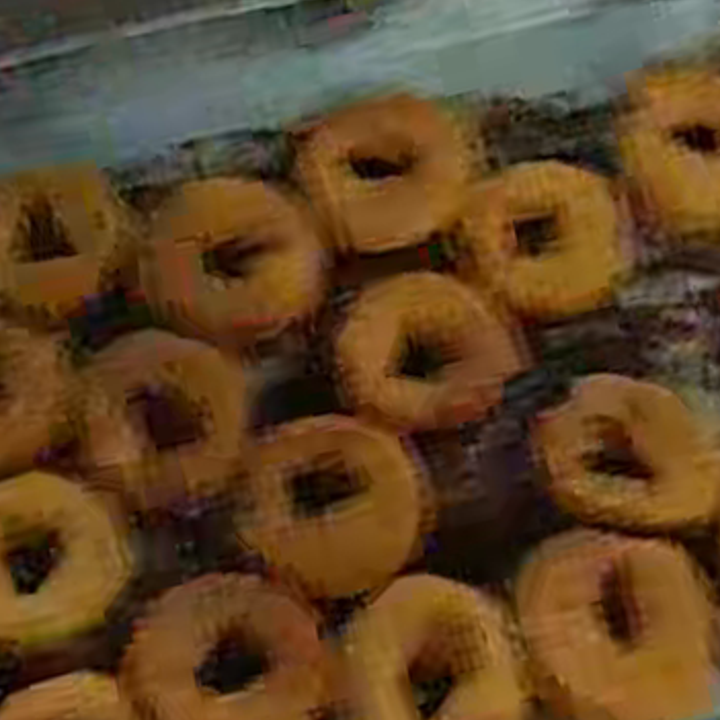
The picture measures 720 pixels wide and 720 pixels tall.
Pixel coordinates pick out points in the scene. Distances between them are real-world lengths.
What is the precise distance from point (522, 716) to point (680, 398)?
17.3 centimetres

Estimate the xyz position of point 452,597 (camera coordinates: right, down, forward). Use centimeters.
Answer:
(4.0, 10.3, 66.9)

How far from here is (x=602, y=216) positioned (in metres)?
0.77

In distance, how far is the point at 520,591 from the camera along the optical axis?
0.68 m

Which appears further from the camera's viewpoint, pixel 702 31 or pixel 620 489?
pixel 702 31

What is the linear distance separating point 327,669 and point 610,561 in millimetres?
135

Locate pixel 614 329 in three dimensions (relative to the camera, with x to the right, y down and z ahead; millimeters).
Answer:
(125, -15, 750)

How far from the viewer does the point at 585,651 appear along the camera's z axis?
2.197ft

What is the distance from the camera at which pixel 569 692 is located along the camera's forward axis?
660mm

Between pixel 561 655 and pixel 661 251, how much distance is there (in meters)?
0.21

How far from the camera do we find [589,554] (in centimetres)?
69.0

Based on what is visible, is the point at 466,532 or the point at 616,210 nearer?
the point at 466,532

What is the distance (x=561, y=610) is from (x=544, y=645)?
0.060 ft

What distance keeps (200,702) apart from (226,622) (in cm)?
3.6

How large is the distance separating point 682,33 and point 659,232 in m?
0.12

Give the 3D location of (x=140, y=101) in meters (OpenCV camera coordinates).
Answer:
(-0.120, -0.142, 0.840)

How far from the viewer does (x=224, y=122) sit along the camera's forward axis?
81.0 centimetres

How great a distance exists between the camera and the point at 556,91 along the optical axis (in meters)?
0.81

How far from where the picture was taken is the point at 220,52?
33.94 inches

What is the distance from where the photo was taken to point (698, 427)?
28.45 inches
